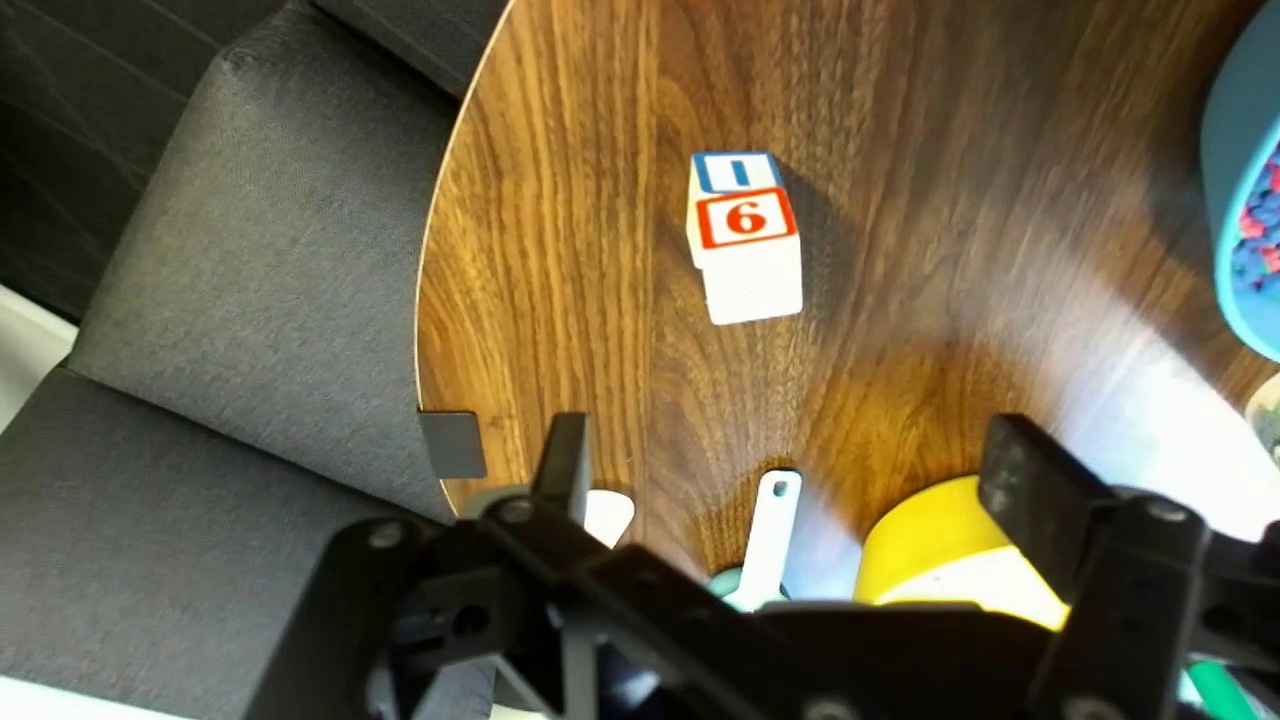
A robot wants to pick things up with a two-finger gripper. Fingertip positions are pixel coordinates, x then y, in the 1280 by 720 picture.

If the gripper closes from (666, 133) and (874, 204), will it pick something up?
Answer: No

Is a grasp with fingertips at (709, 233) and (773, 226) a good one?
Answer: No

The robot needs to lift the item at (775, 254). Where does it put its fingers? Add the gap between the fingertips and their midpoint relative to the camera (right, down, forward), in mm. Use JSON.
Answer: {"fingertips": [[665, 238], [818, 221]], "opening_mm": 53, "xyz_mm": [33, -46, 253]}

